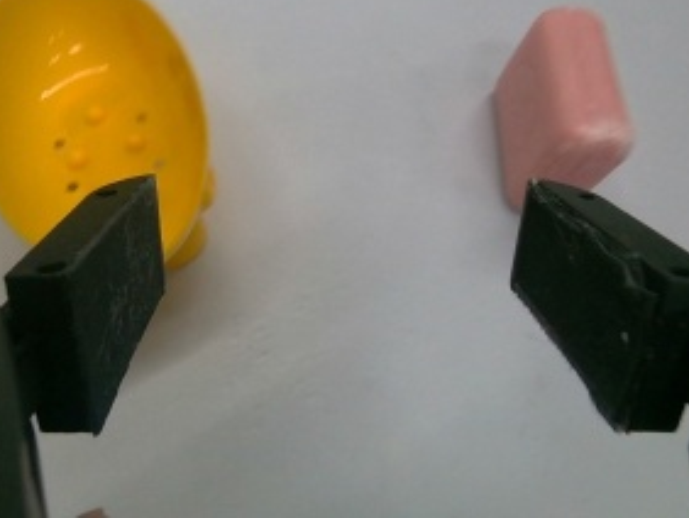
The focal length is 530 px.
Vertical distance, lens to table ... 7.6 inches
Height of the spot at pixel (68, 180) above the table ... 1.0 inches
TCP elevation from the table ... 4.0 inches
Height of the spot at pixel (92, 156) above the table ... 0.9 inches
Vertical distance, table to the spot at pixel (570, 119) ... 2.0 inches
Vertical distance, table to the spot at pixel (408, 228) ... 0.0 inches
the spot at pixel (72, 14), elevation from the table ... 1.8 inches
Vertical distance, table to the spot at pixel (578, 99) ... 2.1 inches
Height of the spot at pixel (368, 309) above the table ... 0.0 inches
